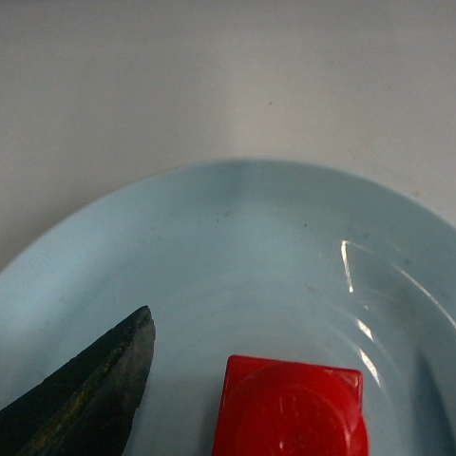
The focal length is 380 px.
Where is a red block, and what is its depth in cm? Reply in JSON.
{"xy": [283, 408], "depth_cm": 7.1}
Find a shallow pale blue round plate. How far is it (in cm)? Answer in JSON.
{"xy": [283, 260], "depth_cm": 13.5}
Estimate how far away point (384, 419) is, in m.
0.112
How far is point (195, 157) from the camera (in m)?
0.163
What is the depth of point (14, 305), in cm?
11.6
